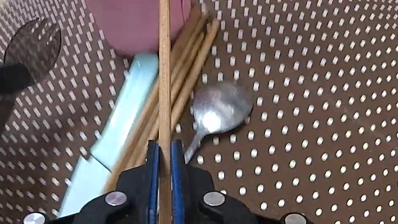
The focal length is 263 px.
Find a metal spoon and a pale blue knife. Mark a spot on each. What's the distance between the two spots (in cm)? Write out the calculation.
Metal spoon: at (220, 112), depth ≈ 17.3 cm
Pale blue knife: at (121, 114), depth ≈ 18.8 cm
Offset in the image plane ≈ 7.0 cm
Depth offset = 18.8 − 17.3 = 1.5 cm
Distance = √(offset in the image plane² + depth offset²) = √(7.0² + 1.5²) = 7.2 cm
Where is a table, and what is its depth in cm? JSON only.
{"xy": [355, 41], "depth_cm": 17.8}
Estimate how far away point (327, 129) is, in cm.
15.3
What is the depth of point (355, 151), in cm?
14.1
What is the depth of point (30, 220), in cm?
6.3
